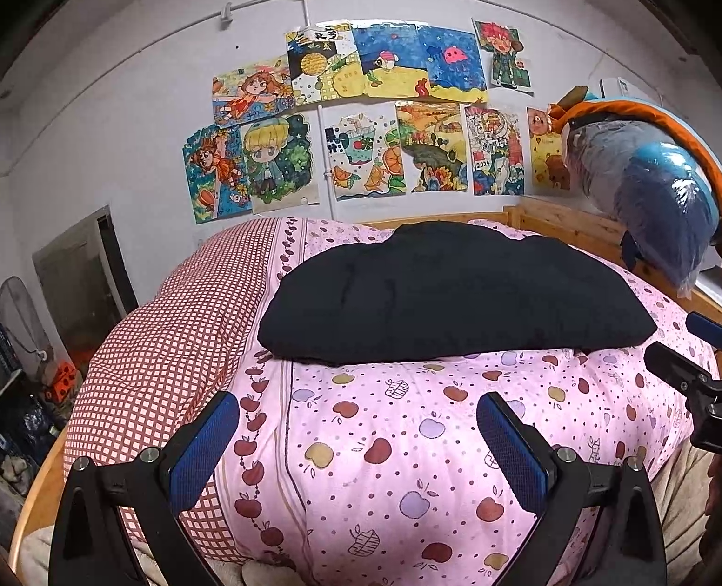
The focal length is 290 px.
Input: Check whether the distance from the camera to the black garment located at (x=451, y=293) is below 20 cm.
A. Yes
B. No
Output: B
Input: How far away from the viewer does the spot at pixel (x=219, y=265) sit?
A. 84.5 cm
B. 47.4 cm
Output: B
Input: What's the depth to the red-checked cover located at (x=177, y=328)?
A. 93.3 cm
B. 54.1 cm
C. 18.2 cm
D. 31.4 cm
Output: D
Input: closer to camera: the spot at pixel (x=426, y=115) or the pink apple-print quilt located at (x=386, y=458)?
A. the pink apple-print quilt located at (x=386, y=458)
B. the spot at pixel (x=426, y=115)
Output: A
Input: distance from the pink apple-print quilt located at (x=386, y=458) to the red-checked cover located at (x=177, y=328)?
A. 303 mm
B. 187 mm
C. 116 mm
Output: A
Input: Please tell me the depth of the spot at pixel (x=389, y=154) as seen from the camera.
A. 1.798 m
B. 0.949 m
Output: B
